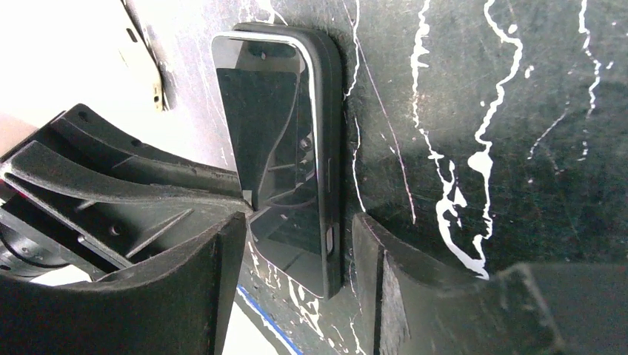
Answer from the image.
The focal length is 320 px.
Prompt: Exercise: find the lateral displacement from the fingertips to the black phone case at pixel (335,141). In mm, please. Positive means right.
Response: 17

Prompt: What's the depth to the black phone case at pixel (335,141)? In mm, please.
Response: 136

